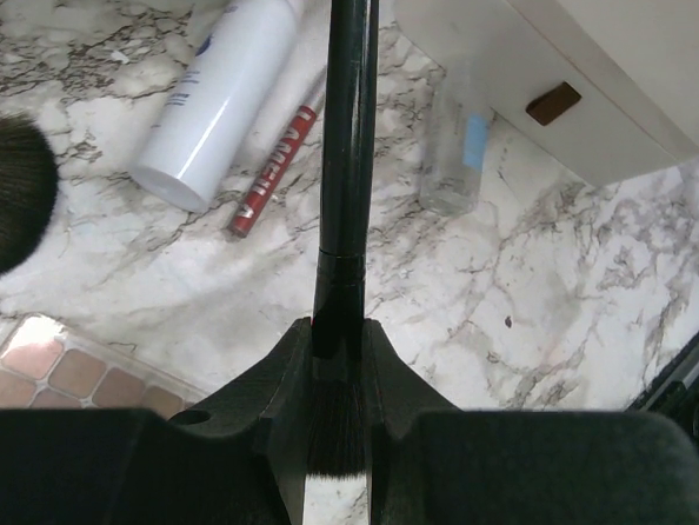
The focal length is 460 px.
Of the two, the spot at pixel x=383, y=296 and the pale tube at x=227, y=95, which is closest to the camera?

the pale tube at x=227, y=95

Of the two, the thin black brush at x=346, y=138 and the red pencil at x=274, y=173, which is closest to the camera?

the thin black brush

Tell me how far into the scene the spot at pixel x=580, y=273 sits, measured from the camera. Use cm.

approximately 41.6 cm

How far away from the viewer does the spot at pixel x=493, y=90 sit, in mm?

approximately 370 mm

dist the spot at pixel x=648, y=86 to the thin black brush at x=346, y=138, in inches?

approximately 7.2 in

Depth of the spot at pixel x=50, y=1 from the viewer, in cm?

approximately 24.7 cm

